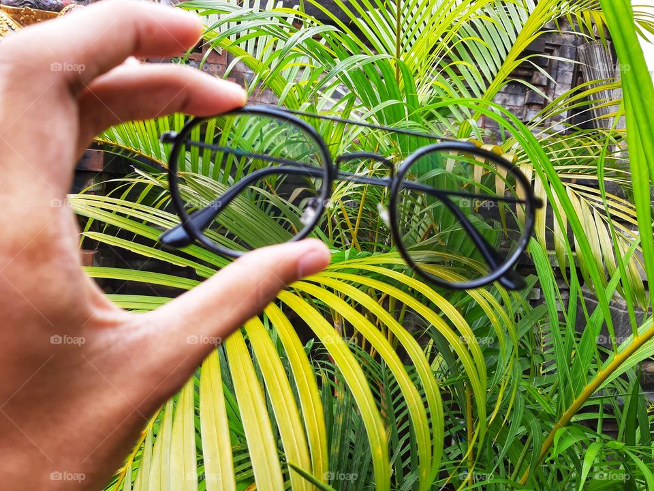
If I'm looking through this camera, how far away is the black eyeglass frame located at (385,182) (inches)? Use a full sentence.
In this image, the depth of the black eyeglass frame located at (385,182) is roughly 7.8 in.
